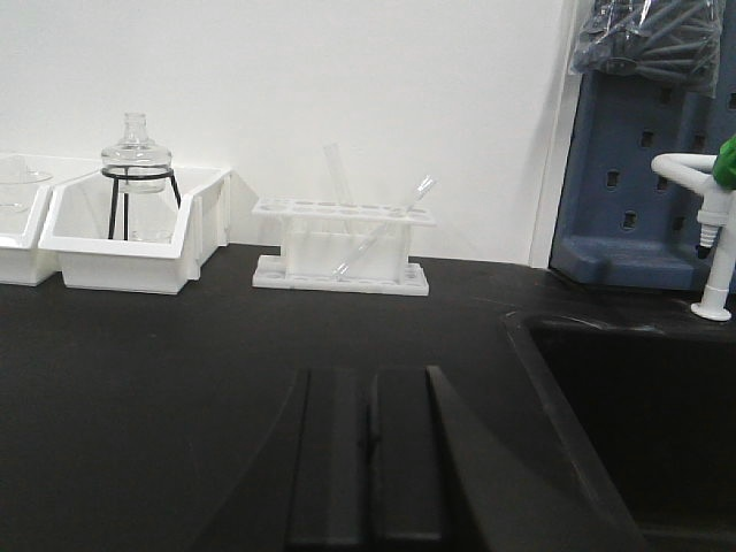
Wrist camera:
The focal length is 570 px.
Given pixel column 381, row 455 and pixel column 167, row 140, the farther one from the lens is pixel column 167, row 140.
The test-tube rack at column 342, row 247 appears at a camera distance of 70.8 centimeters.
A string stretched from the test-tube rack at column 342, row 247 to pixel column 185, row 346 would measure 23.9 centimeters.
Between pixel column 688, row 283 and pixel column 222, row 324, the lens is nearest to pixel column 222, row 324.
